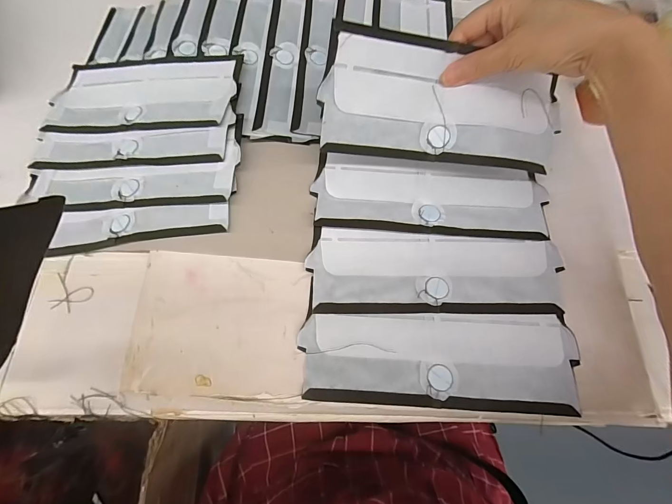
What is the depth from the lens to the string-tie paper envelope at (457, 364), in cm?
28.8
